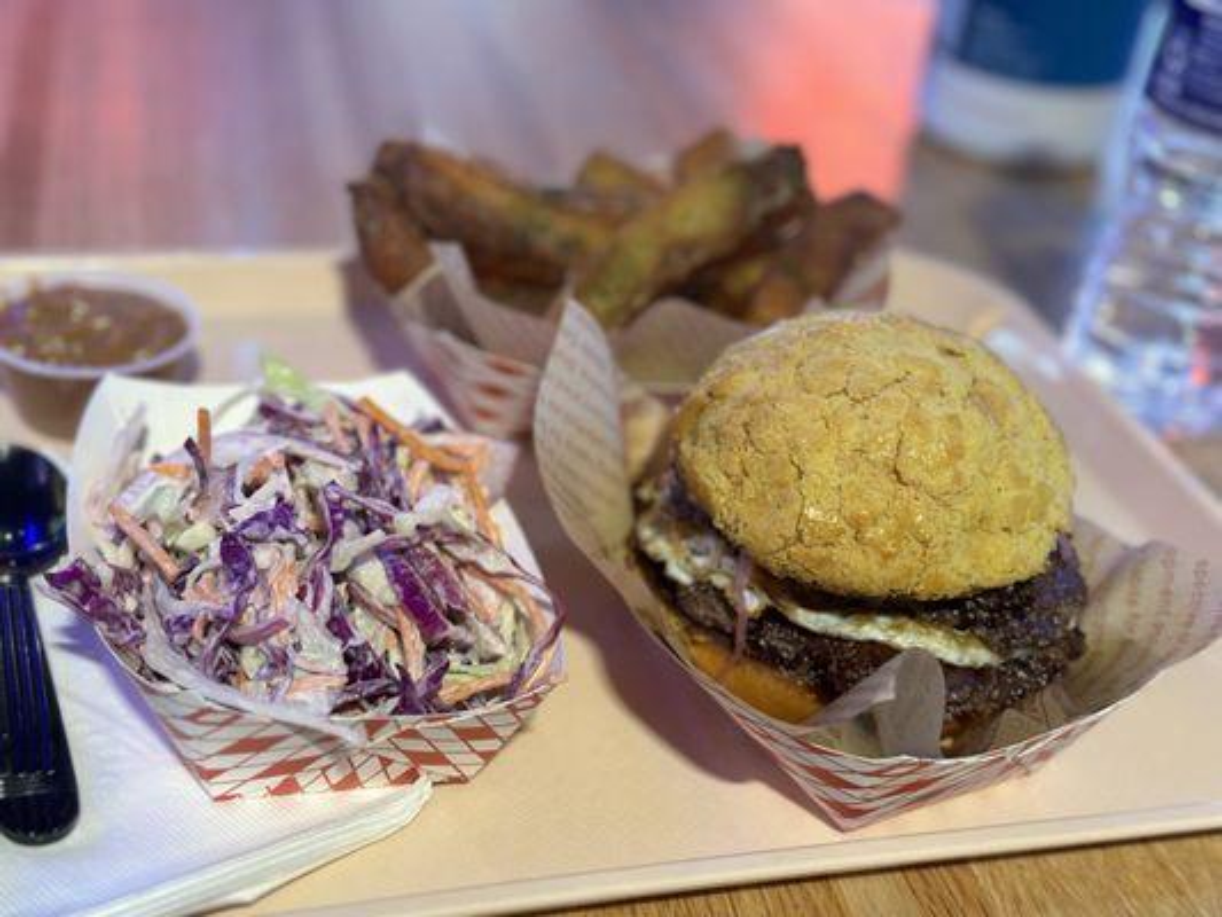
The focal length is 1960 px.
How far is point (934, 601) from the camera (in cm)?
48.2
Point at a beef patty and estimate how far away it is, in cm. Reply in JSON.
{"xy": [977, 613], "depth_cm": 48.3}
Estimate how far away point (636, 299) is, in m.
0.580
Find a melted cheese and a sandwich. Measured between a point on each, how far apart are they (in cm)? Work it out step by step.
Melted cheese: at (808, 620), depth ≈ 48.3 cm
Sandwich: at (863, 521), depth ≈ 47.1 cm
Difference in the image plane ≈ 2.7 cm
Depth difference = 48.3 - 47.1 = 1.2 cm
Distance = √(difference in the image plane² + depth difference²) = √(2.7² + 1.2²) = 3.0 cm
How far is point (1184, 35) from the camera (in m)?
0.654
